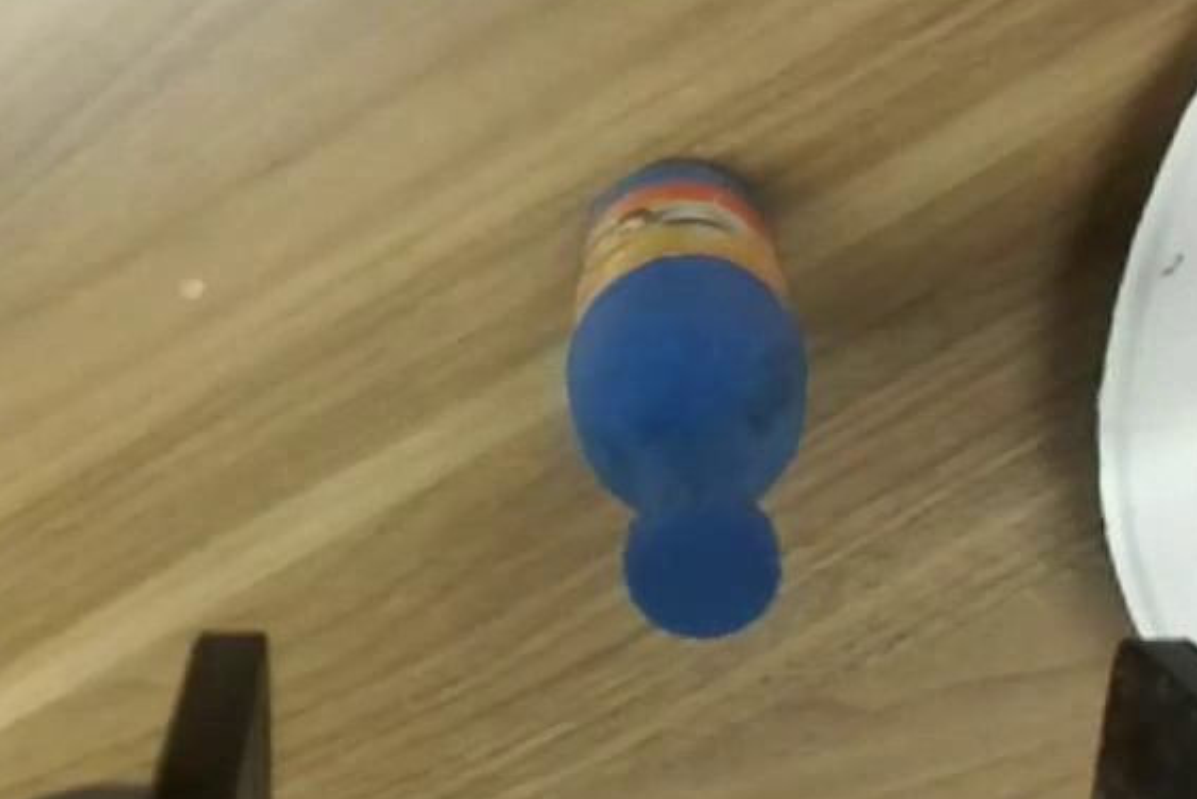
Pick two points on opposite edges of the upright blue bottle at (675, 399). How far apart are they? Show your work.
Real size: about 3.1 cm
Edge pixels: (567, 399), (808, 399)
Size in pixels = 808 - 567 = 241 px
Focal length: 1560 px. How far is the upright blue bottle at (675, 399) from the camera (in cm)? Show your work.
Distance from the camera = focal length * real size / size in pixels = 1560 * 3.1 / 241 = 20.1 cm
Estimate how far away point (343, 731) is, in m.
0.323
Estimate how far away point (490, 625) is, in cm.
30.6
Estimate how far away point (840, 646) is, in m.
0.297
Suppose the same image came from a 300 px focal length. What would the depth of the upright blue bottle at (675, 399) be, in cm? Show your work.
Distance from the camera = focal length * real size / size in pixels = 300 * 3.1 / 241 = 3.9 cm
